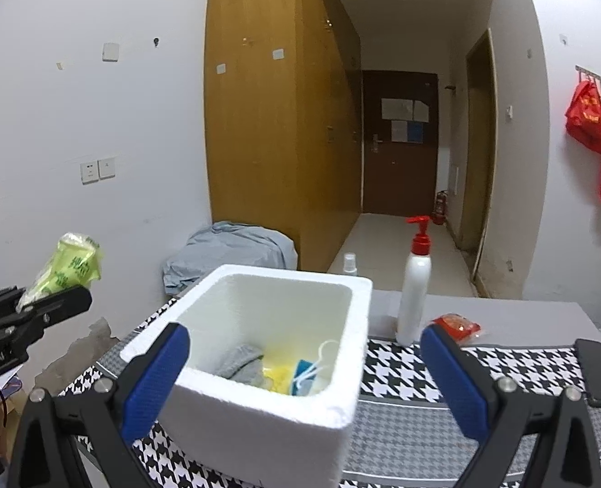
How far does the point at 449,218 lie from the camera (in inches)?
123.22

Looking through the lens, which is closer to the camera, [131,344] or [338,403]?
[338,403]

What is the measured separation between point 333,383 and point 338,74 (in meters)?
2.475

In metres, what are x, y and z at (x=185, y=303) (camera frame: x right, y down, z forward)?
(-0.109, 0.056, 0.246)

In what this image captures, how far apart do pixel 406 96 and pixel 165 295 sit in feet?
11.816

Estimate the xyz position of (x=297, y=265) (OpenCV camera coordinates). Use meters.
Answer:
(-0.015, 0.123, 1.617)

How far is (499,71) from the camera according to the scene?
1.267 meters

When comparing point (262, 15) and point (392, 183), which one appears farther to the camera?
point (392, 183)

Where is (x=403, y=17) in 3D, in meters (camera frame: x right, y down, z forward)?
(1.163, -2.582, 2.217)

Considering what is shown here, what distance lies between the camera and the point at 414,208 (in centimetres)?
368.1

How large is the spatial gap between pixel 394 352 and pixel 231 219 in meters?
1.444

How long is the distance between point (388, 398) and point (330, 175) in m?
1.935

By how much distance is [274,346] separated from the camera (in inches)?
12.68

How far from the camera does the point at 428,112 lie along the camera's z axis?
3146 mm

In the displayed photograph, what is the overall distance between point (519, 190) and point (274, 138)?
4.678ft

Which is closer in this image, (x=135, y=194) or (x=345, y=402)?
(x=345, y=402)

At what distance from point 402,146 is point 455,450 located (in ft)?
12.410

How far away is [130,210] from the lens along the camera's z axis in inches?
43.20

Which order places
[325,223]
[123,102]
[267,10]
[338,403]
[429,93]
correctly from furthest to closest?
[429,93], [325,223], [267,10], [123,102], [338,403]

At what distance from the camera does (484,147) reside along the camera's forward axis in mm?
2115

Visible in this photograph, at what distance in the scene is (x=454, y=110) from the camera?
108.51 inches

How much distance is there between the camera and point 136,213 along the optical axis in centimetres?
113.4

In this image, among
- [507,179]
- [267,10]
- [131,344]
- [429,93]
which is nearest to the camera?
[131,344]
